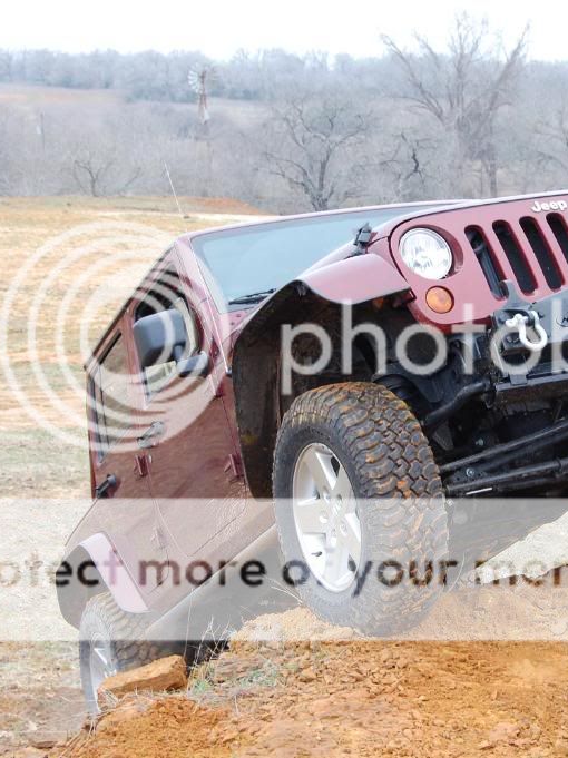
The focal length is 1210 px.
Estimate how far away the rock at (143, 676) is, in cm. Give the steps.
Edges: (97, 691), (188, 669)
True span ≈ 35.6 cm
Apparent span = sqrt((188 - 97)^2 + (691 - 669)^2) = 94 px
Depth = focal length * true span / apparent span = 1210 * 35.6 / 94 = 458.3 cm
